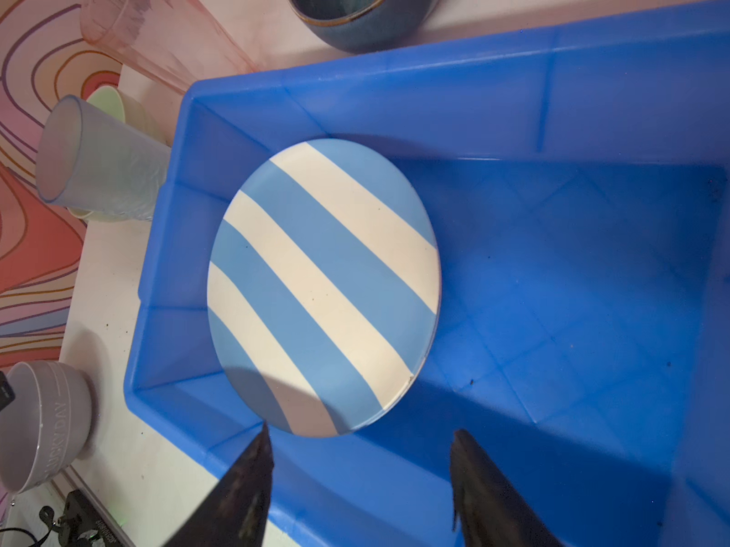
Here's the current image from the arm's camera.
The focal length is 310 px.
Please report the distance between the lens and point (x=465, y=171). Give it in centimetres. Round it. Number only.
23
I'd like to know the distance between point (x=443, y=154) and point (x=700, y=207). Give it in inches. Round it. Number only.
6
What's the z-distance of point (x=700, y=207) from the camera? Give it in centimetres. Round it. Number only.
17
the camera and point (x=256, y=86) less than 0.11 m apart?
no
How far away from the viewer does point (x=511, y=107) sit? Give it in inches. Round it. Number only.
6
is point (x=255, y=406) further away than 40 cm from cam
no
